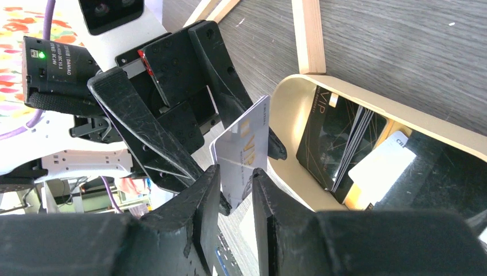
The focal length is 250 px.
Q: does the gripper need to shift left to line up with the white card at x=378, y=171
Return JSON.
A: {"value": false}
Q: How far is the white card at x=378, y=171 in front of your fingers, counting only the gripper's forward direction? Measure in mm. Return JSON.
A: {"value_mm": 16}
